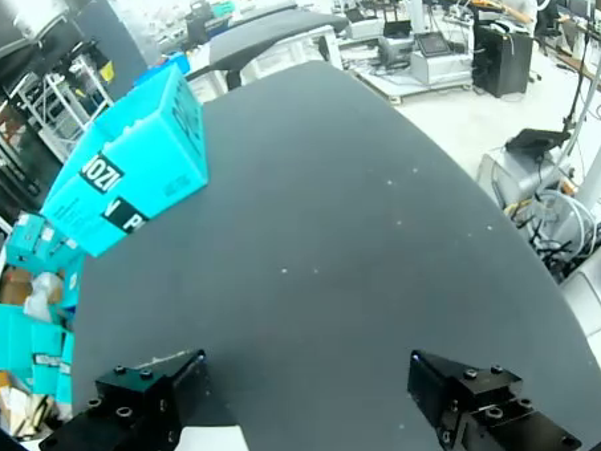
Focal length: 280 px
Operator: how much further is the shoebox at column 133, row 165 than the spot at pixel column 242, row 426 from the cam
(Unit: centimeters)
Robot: Around 15.3 cm, I think.
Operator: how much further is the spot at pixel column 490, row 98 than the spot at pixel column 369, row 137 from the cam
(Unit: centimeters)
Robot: Around 120.2 cm, I think.
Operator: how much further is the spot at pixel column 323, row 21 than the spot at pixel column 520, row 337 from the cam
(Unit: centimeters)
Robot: Around 91.5 cm, I think.
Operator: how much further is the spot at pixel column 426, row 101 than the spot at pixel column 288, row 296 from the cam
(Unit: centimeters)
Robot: Around 143.7 cm, I think.
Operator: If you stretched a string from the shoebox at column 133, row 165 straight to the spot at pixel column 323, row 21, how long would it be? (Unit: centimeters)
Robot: My estimate is 122.2 cm.
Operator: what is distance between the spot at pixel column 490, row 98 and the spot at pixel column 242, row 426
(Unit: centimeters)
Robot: Best guess: 236.5 cm.
